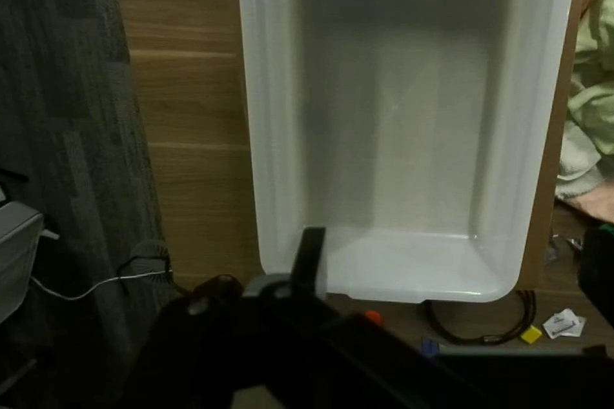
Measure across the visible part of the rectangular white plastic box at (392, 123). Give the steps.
Physical size ~ 27.0 cm
Opposite edges: (249, 123), (547, 123)
Size in pixels = 547 - 249 = 298 px
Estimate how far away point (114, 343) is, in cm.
205.0
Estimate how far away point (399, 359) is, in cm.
8.5
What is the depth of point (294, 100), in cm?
50.7
